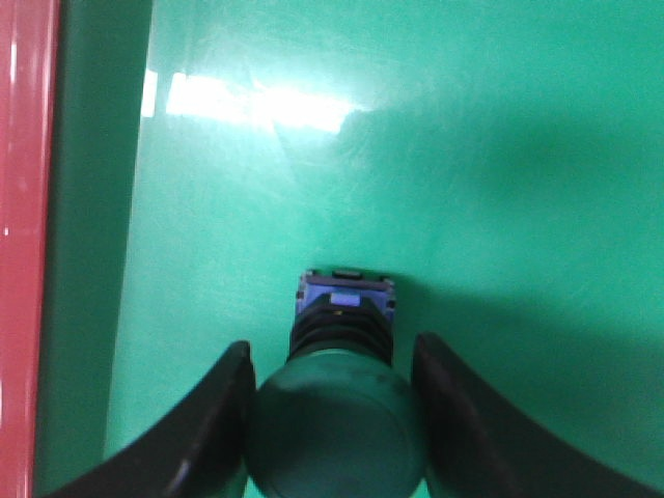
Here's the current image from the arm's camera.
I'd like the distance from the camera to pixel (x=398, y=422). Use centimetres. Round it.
~10 centimetres.
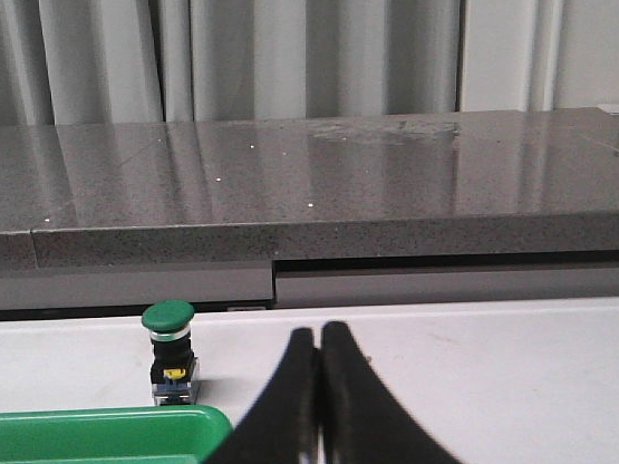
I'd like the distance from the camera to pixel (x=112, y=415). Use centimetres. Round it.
~39 centimetres.
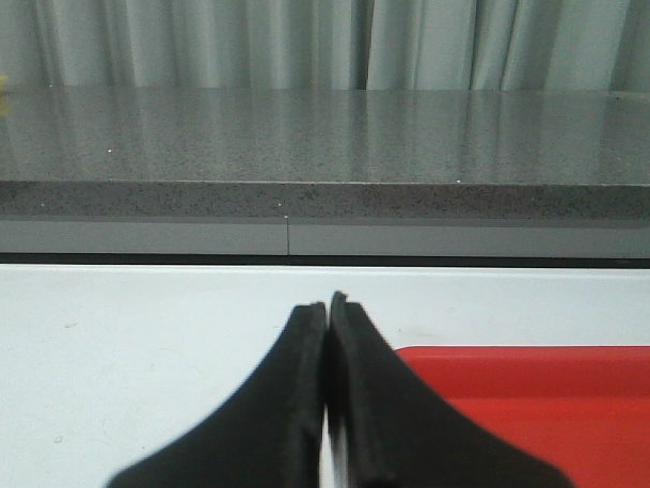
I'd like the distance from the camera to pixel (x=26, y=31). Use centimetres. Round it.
~109 centimetres.
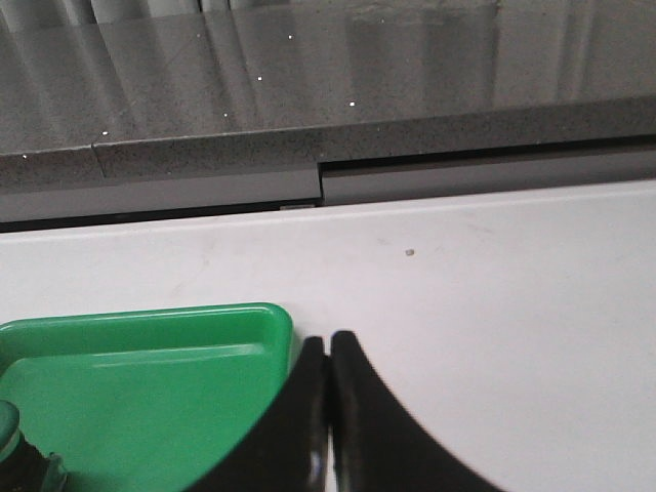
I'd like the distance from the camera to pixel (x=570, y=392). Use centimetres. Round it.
~34 centimetres.
